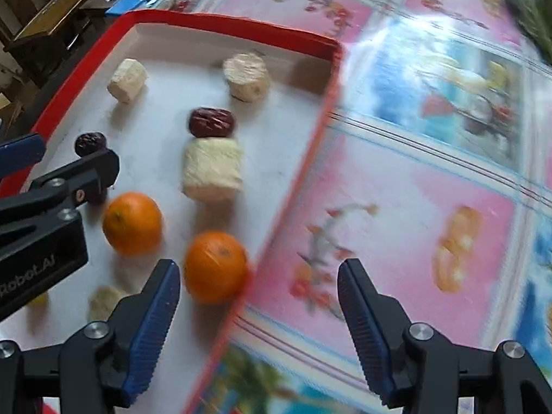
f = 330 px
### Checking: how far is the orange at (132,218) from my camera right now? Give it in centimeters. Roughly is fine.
17cm

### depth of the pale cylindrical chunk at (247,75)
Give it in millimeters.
215mm

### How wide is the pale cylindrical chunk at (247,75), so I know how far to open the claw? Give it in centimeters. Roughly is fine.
3cm

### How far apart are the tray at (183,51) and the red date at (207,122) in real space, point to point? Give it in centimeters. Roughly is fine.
10cm

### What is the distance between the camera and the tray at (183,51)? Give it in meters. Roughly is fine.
0.26m

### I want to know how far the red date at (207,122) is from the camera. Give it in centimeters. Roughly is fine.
20cm

